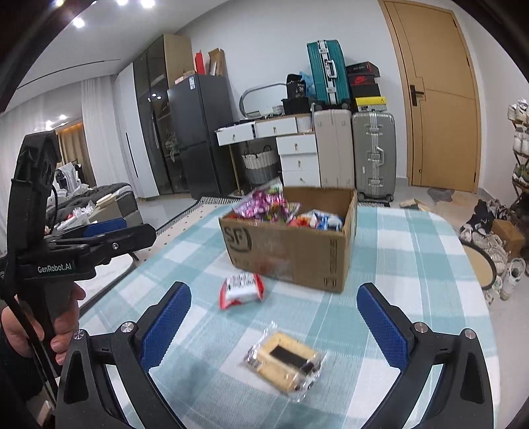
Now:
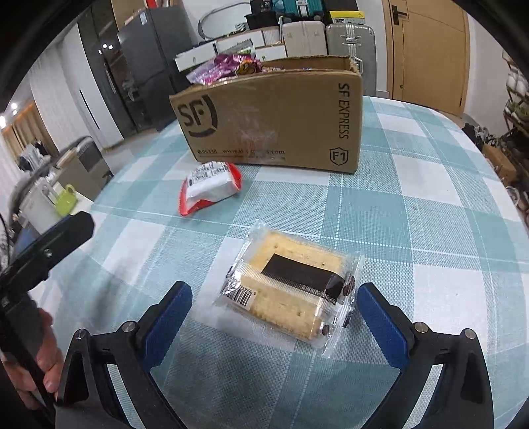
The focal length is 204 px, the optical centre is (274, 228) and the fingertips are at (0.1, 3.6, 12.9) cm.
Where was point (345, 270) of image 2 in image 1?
[315, 360]
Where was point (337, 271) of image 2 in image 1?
[311, 359]
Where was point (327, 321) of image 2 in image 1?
[299, 384]
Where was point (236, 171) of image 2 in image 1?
[261, 283]
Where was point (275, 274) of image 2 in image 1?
[276, 355]
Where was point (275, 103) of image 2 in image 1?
[290, 244]
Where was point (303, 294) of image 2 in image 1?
[289, 368]
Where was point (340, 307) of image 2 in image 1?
[308, 378]
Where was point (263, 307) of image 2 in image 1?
[266, 371]
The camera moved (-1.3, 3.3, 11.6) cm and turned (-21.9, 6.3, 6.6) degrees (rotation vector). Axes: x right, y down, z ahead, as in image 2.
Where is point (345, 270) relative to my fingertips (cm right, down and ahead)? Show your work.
Same point in image 1: (315, 360)
Lens distortion: too large to triangulate
Estimated depth: about 13.1 cm
Right of the camera: about 4.8 cm
Down from the camera: about 2.9 cm
Offset = (right, down, depth) - fingertips = (4.8, 2.9, 13.1) - (0.1, 3.6, 12.9) = (4.7, -0.7, 0.2) cm
Between the fingers? maybe
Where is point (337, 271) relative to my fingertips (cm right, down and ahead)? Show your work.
Same point in image 1: (311, 359)
Lens distortion: too large to triangulate
Estimated depth: about 12.8 cm
Right of the camera: about 4.2 cm
Down from the camera: about 2.9 cm
Offset = (right, down, depth) - fingertips = (4.2, 2.9, 12.8) - (0.1, 3.6, 12.9) = (4.1, -0.7, -0.1) cm
Between the fingers? maybe
